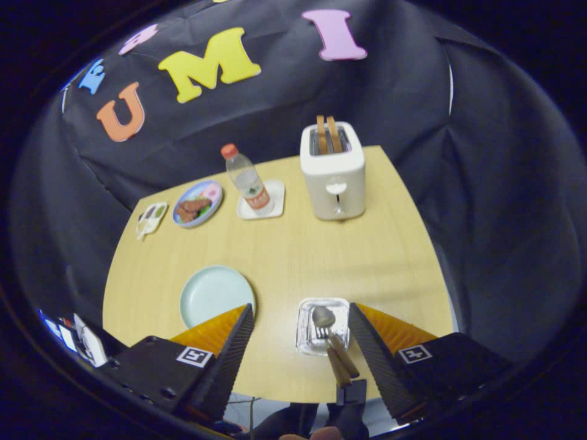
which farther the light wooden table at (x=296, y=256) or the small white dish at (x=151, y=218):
the small white dish
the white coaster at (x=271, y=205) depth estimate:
51.5 cm
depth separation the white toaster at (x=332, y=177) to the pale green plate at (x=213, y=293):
5.8 cm
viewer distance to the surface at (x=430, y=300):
27.5 cm
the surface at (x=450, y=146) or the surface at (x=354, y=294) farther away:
the surface at (x=450, y=146)
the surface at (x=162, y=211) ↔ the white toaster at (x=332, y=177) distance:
66.5 cm
